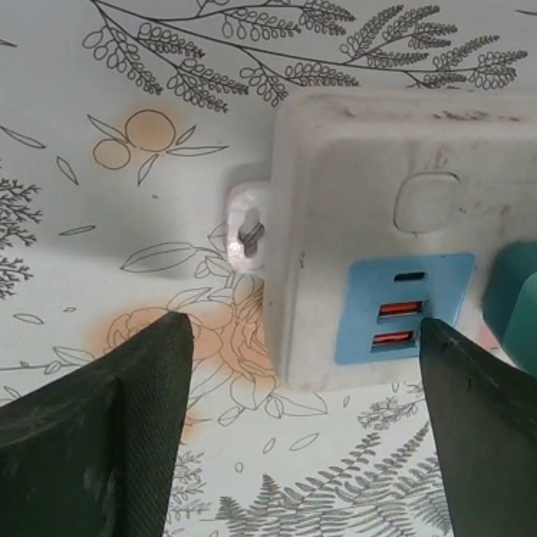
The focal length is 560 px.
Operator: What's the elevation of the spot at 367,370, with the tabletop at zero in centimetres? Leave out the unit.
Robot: 3.0
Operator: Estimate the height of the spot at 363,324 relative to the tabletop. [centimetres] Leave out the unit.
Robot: 3.1
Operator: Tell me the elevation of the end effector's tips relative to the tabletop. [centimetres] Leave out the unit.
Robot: 2.4
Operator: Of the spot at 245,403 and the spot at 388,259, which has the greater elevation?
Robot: spot at 388,259
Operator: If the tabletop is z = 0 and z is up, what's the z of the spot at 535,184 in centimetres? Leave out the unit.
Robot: 3.1
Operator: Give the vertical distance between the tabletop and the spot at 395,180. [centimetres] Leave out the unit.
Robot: 3.1
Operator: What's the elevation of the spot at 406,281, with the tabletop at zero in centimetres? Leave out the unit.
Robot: 3.1
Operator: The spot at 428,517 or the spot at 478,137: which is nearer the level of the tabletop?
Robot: spot at 428,517
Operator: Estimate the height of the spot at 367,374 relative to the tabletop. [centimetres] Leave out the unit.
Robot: 3.1
